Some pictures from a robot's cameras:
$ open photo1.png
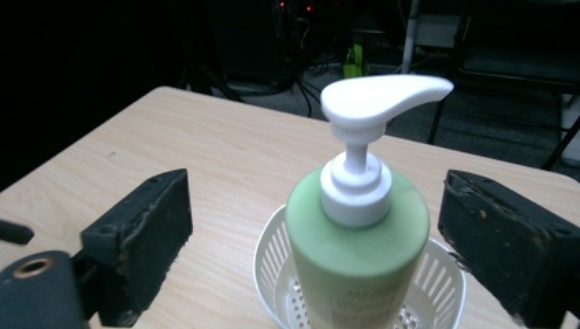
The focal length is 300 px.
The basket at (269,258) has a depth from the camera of 0.28 m.
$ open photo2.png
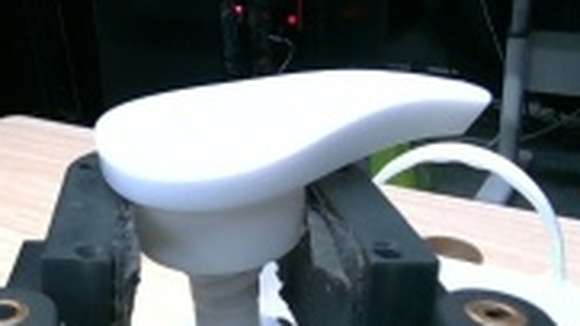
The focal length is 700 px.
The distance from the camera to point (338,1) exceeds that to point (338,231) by 2.09 m.
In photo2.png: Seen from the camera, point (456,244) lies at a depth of 0.53 m.
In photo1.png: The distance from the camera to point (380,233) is 0.15 m.
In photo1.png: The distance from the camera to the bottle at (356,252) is 0.14 m.
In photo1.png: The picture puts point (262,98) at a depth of 1.82 m.
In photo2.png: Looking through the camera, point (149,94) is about 1.91 m away.
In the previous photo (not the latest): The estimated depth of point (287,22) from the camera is 1.82 m.
